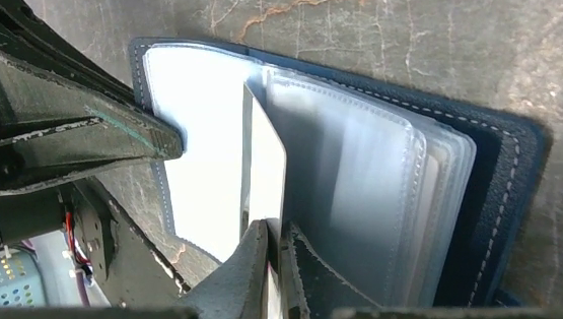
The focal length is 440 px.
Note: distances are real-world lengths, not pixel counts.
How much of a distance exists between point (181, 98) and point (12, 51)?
0.062 m

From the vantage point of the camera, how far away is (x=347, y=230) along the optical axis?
0.133 m

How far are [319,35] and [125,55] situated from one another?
153mm

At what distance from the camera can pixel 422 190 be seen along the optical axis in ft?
0.352

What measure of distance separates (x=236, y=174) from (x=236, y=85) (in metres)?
0.036

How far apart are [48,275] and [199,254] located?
51.2cm

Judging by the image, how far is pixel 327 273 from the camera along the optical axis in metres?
0.096

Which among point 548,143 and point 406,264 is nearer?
point 548,143

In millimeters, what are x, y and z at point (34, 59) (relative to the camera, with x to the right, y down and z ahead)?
(-92, -37, 165)

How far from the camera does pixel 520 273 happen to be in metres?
0.100

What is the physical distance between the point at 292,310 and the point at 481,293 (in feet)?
0.178

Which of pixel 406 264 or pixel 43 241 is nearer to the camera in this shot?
pixel 406 264

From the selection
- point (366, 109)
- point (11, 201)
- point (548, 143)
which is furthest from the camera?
point (11, 201)

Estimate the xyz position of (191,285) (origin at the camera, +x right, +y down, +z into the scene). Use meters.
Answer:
(-0.052, 0.073, 0.248)

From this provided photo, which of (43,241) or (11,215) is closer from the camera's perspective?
(11,215)

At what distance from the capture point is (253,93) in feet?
0.500

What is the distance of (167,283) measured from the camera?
274 mm

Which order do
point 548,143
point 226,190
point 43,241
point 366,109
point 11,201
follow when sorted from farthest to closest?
point 43,241, point 11,201, point 226,190, point 366,109, point 548,143

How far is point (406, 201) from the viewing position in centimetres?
11.2

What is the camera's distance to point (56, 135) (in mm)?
184

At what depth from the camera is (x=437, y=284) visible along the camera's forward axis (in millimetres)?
115

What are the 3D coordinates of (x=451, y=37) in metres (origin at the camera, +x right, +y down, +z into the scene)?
(0.039, -0.028, 0.102)
